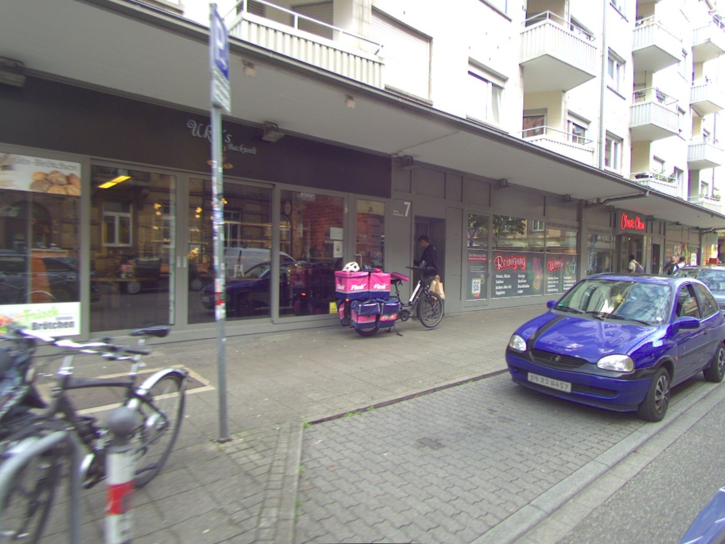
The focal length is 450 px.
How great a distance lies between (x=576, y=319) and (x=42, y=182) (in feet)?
21.3

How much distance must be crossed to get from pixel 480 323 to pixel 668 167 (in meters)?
13.4

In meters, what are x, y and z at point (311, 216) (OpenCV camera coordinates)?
(-1.36, -1.43, 11.98)

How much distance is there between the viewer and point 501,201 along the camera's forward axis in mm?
11977

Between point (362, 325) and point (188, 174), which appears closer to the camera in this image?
point (188, 174)

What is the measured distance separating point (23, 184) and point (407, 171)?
6.58 meters

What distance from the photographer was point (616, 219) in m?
17.0

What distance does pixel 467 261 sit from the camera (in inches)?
434

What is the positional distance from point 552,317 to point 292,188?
15.2 ft

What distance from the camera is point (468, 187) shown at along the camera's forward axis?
1101cm

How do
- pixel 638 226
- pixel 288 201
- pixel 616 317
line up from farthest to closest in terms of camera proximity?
pixel 638 226 → pixel 288 201 → pixel 616 317

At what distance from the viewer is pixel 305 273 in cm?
860

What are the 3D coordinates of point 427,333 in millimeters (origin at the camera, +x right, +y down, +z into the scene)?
(1209, 1101, 8376)

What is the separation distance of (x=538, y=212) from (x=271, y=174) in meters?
8.87

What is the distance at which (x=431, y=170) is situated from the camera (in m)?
10.1

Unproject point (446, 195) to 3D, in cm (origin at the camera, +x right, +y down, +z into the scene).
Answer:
(195, -171, 1037)

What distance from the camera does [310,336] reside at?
7679 mm

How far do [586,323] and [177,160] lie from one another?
5.73 meters

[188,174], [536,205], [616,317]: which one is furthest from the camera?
[536,205]

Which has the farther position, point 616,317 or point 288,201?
point 288,201

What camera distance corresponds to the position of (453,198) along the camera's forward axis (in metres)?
10.6

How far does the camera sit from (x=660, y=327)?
4.62 m

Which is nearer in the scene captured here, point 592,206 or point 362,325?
point 362,325
